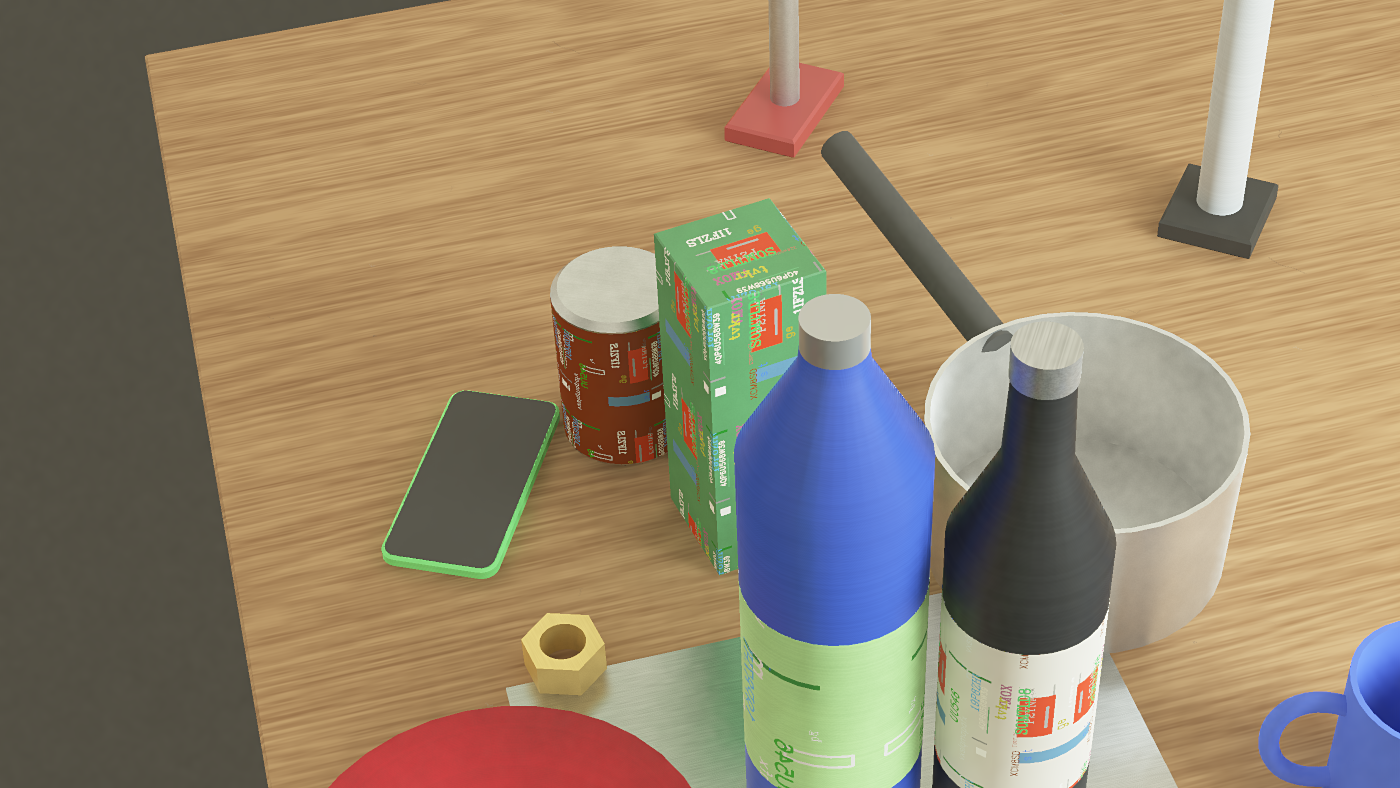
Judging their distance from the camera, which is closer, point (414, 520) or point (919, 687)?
point (919, 687)

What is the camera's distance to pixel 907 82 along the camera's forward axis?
161.0 cm

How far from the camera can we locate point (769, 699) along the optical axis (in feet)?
3.531

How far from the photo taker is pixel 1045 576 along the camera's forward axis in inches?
39.42

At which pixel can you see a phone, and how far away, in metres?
(471, 485), 1.323 metres

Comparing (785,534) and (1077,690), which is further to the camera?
(1077,690)

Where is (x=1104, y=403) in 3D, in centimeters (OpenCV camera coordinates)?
(23.0, 0.5, 131.7)

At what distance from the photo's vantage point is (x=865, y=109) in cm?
158.8

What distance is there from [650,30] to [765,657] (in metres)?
0.723

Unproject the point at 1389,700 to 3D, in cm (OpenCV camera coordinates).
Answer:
(34.1, 15.2, 114.5)

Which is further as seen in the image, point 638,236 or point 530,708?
point 638,236

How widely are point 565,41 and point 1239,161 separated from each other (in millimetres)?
499

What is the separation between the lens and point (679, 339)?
1204 millimetres

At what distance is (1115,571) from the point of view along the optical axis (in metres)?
1.178

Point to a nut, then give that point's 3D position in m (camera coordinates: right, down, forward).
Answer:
[561, 638], at (-0.074, 0.131, 1.234)

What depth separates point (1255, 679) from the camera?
1.208 metres

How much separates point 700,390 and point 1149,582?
0.825 ft

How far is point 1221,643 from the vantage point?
1226mm

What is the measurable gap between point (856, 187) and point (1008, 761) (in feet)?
1.294
